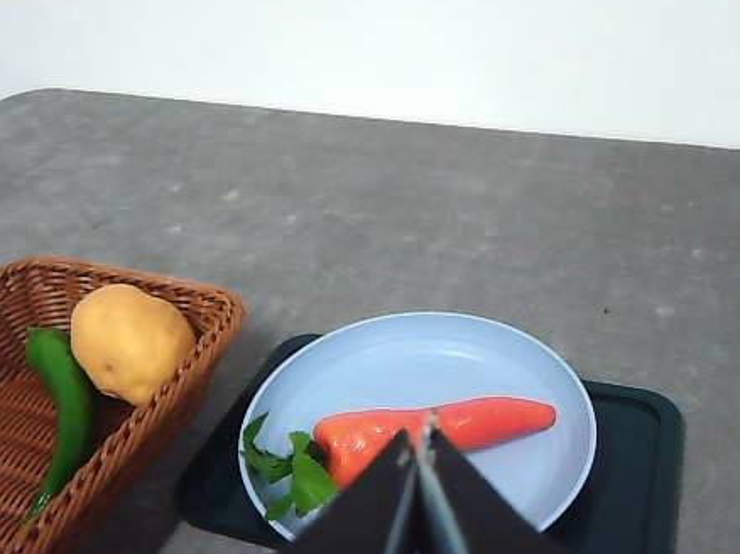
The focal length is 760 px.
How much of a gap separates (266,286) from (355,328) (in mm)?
131

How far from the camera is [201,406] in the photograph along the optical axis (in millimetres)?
488

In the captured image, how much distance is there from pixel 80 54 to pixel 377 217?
505 millimetres

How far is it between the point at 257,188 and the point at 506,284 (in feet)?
0.915

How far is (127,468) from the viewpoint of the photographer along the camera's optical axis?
399 mm

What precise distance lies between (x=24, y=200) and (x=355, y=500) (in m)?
0.736

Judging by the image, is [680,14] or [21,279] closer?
[21,279]

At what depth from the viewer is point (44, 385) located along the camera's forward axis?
1.674 ft

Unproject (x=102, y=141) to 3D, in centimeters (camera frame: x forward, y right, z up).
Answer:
(85.4, -28.9, 14.7)

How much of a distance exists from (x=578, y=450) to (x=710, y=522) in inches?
2.96

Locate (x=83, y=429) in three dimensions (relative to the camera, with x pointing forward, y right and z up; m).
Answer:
(0.433, -0.158, -0.085)

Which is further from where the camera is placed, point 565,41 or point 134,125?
point 134,125

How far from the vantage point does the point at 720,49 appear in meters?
0.668

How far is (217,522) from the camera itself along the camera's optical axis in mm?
411

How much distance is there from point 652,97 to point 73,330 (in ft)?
1.797

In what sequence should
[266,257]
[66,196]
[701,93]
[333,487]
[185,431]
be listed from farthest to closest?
[66,196]
[701,93]
[266,257]
[185,431]
[333,487]

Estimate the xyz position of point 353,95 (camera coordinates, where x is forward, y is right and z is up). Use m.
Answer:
(0.841, -0.017, 0.198)

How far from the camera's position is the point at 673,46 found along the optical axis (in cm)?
68.2

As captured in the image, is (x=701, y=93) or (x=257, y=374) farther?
(x=701, y=93)

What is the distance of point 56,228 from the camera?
27.53 inches

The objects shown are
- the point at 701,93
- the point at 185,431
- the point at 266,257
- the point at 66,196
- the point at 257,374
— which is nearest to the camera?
the point at 185,431

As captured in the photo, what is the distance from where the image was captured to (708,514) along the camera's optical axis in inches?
15.23

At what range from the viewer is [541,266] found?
58.6cm
